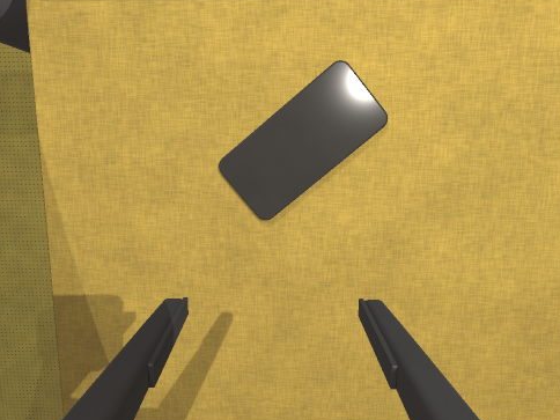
How distant is the surface at [427, 200] from the phone at [303, 140]? Round it. Spell it out.

fourteen centimetres

Camera distance of the surface at [160, 382]? Round it. Spell it out.

forty-three centimetres

In this picture, how far from the camera is the phone at [303, 140]? Round it. Spell it out.

thirty-eight centimetres

Tell me the distance from the viewpoint to the surface at [339, 355]. Round it. Spell it out.

forty-two centimetres

Distance of the surface at [513, 102] from the lens? Round it. Spell it out.

thirty-eight centimetres

Roughly how far is the surface at [160, 382] from the surface at [304, 16] in the actual scene? Round it. Spell it out.

forty centimetres

Can you estimate how far the surface at [170, 97] is from the surface at [339, 355]? Round it. Spell it out.

thirty-one centimetres

